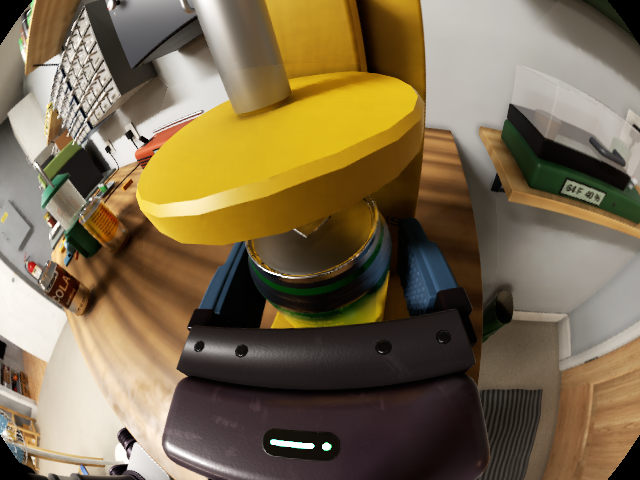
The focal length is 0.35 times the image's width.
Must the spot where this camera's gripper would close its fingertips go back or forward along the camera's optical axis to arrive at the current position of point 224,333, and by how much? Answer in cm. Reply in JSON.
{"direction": "back", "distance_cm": 6.2}

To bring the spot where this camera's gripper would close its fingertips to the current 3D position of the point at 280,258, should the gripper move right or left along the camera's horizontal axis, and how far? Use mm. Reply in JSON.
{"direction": "left", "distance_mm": 19}

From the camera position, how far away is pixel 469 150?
1.254 feet

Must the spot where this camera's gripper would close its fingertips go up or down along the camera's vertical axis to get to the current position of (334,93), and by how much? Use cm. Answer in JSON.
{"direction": "up", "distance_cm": 4.4}

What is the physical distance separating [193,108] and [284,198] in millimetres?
702

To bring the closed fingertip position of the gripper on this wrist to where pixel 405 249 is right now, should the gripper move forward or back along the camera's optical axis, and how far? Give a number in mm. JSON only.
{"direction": "back", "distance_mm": 25}

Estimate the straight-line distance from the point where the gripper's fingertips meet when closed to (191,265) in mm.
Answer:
229

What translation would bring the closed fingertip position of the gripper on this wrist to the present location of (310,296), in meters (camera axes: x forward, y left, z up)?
(-0.055, 0.008, -0.011)

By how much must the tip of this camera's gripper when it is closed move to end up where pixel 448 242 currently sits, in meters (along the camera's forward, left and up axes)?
(0.086, -0.135, 0.005)

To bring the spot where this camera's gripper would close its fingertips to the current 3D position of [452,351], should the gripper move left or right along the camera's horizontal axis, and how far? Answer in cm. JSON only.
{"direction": "right", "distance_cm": 3.2}

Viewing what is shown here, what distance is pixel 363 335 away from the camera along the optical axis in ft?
0.198

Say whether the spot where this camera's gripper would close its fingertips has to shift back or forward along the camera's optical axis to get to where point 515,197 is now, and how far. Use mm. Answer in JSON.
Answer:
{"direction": "forward", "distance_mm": 89}

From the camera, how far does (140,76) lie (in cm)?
36.4

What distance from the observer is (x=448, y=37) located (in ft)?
0.740

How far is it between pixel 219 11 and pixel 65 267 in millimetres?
919

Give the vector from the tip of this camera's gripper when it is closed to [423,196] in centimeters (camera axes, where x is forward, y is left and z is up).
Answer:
(13.5, -12.9, 6.4)

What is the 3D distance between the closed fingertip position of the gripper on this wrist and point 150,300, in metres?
0.280

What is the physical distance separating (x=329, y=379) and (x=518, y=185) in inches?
13.26

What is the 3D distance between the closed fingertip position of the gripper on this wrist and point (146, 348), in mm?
265

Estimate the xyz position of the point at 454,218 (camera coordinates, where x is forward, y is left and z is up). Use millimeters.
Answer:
(234, -159, 25)
